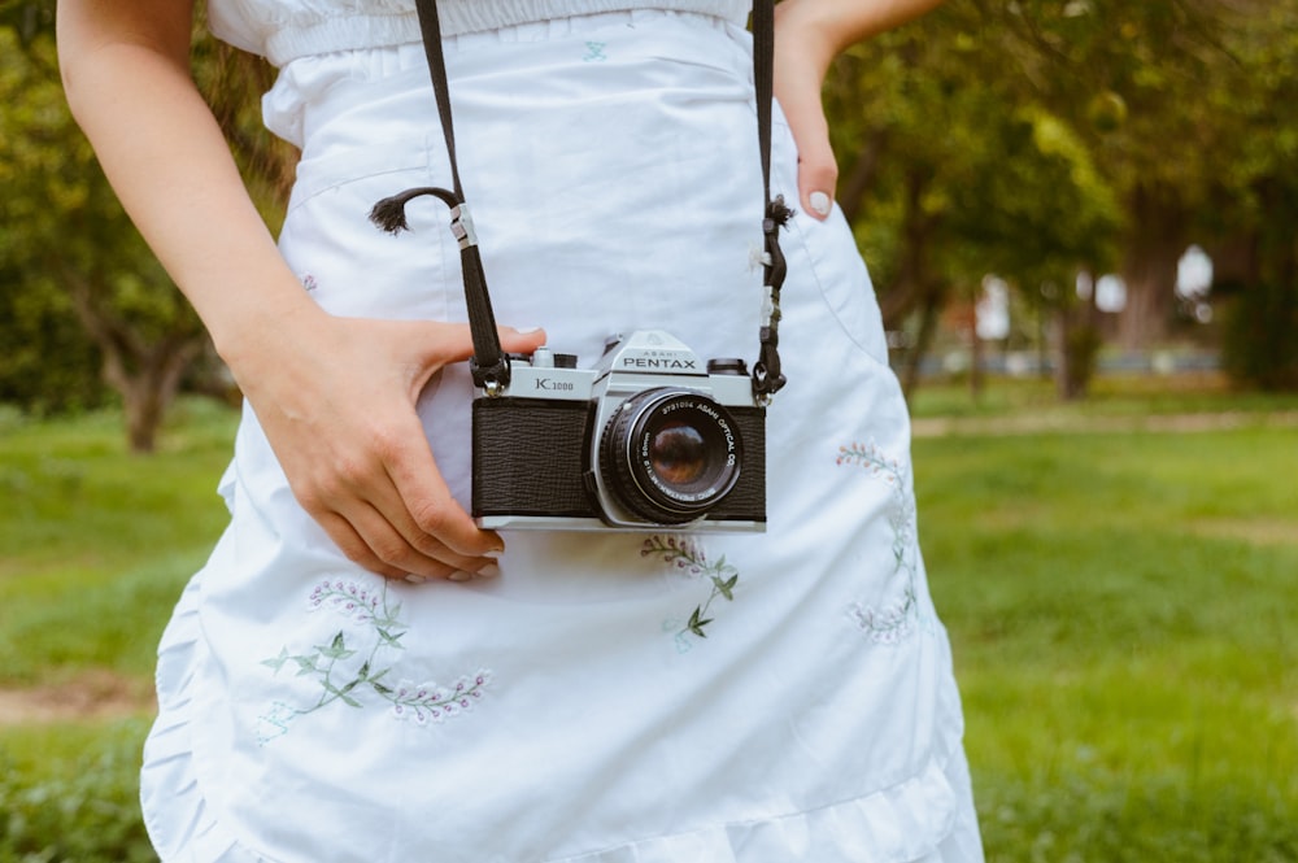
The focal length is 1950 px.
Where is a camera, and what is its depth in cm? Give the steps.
Position in the image: (621, 441)
Edge pixels: (473, 447), (763, 439)
Span in the image = √((763 − 473)² + (447 − 439)²) = 290 px
Real span ≈ 14.1 cm
Distance = focal length × real span / span in the image = 1950 × 14.1 / 290 = 94.8 cm
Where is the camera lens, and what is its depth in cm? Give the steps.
Position in the image: (670, 454)
Edge pixels: (600, 462), (741, 447)
Span in the image = √((741 − 600)² + (462 − 447)²) = 142 px
Real span ≈ 6.8 cm
Distance = focal length × real span / span in the image = 1950 × 6.8 / 142 = 93.4 cm
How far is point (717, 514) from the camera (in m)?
0.962
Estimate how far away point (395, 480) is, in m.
0.920
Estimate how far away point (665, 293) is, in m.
1.013
